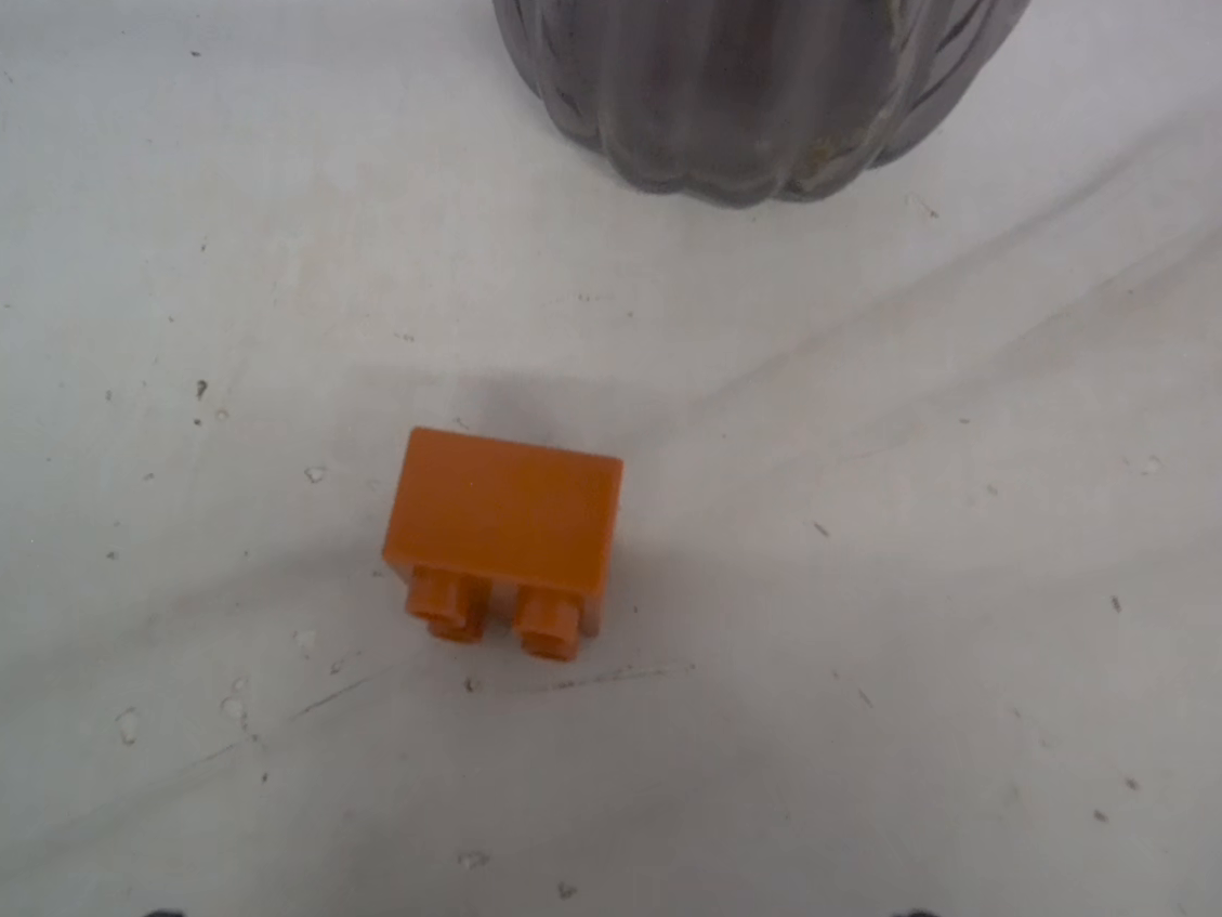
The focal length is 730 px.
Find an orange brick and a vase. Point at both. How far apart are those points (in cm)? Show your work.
Orange brick: at (499, 534), depth ~ 10.4 cm
Vase: at (752, 48), depth ~ 12.0 cm
Offset across the image ~ 8.5 cm
Depth offset = 12.0 - 10.4 = 1.6 cm
Total distance = sqrt(offset across the image**2 + depth offset**2) = sqrt(8.5**2 + 1.6**2) = 8.6 cm
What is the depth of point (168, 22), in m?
0.175
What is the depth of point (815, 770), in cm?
12.1
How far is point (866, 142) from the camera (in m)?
0.133
